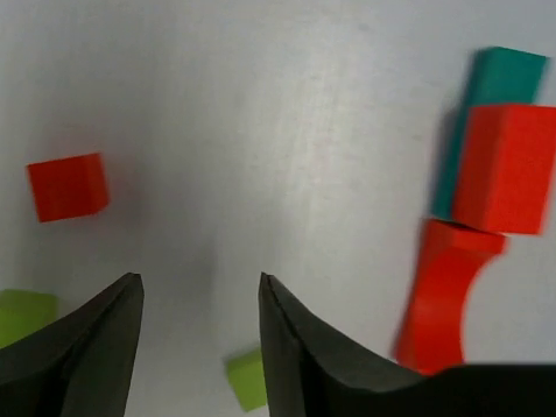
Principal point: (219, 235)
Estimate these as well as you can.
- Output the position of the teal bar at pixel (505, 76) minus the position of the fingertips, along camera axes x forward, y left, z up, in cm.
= (4.3, -12.8, 8.4)
